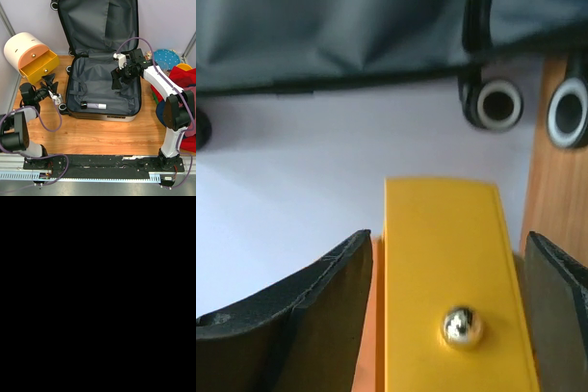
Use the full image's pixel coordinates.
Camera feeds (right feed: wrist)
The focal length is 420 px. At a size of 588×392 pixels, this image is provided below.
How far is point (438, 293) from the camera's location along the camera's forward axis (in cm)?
23.2

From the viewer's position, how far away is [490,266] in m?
0.243

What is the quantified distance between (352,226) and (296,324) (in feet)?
1.397

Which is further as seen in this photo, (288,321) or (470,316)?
(470,316)

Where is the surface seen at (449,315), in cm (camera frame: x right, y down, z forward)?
(3.0, 6.3, 21.7)

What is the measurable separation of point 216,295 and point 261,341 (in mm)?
489

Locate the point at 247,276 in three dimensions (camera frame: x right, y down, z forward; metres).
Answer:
(-0.164, 0.092, 0.509)

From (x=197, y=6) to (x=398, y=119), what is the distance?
8.52 inches

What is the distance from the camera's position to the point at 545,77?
0.432m

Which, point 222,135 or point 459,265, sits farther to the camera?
point 222,135

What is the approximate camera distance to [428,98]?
1.583 ft

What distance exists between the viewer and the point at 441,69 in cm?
35.7

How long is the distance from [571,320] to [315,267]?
6.5cm

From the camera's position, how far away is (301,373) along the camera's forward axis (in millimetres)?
83

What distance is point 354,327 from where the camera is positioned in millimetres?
123

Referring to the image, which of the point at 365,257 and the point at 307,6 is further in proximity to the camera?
the point at 307,6

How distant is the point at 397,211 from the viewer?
26.7 centimetres
